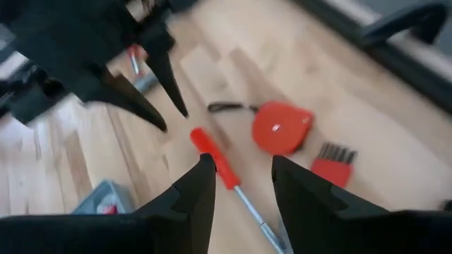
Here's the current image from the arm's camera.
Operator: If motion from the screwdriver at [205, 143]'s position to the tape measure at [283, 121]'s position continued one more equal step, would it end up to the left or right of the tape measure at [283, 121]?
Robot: right
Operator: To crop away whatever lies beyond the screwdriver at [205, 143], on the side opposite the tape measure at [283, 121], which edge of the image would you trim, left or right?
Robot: left
